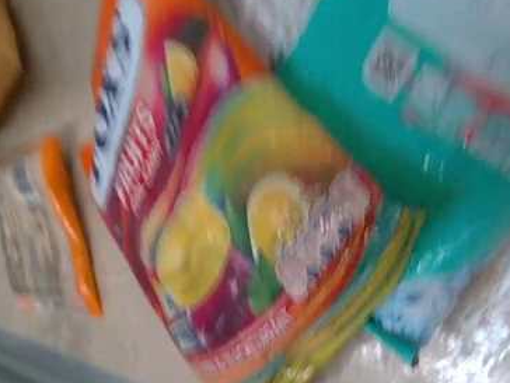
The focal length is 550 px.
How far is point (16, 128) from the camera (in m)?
0.340
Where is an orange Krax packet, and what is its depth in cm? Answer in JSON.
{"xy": [42, 239], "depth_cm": 31.2}
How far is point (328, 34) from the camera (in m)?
0.146
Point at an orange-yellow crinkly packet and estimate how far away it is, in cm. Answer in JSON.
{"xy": [264, 246], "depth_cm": 16.0}
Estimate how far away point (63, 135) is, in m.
0.305
